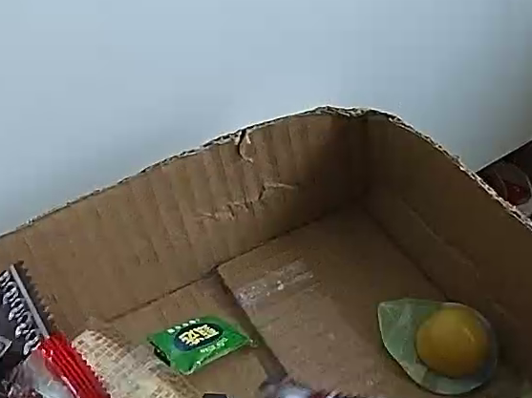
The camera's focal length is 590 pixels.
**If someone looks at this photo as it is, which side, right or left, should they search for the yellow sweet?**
right

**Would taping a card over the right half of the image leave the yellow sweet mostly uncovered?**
no

